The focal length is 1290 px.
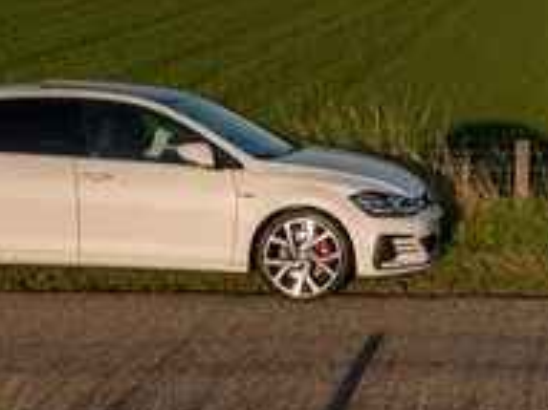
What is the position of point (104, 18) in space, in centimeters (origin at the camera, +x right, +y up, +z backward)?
(-524, 585, -4103)

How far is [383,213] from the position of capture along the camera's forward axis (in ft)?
32.5

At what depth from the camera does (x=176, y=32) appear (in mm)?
37070

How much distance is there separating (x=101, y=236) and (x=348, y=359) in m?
2.64

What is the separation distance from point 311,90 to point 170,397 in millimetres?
19338

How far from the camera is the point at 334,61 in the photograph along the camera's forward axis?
31408mm

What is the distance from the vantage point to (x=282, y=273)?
9.95 m

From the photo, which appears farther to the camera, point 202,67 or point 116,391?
point 202,67

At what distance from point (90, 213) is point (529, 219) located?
388 centimetres

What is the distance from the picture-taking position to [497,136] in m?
22.1

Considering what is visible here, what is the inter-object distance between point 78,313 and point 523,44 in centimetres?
2687

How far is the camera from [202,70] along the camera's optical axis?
29.8 meters

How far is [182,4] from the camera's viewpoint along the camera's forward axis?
150 ft

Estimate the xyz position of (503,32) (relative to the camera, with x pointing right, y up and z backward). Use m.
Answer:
(6.75, 5.07, -37.36)

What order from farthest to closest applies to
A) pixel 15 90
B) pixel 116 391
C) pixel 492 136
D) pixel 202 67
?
1. pixel 202 67
2. pixel 492 136
3. pixel 15 90
4. pixel 116 391

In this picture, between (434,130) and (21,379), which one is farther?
(434,130)

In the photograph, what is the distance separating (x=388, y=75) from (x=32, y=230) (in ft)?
64.3

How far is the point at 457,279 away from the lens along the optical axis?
1032 centimetres

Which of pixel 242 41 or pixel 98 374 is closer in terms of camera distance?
pixel 98 374

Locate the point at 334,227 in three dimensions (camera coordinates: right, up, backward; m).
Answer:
(0.46, -0.17, -9.90)

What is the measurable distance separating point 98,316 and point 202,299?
812 millimetres

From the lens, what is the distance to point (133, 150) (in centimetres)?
1032

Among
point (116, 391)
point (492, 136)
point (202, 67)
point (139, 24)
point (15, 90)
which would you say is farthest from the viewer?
point (139, 24)
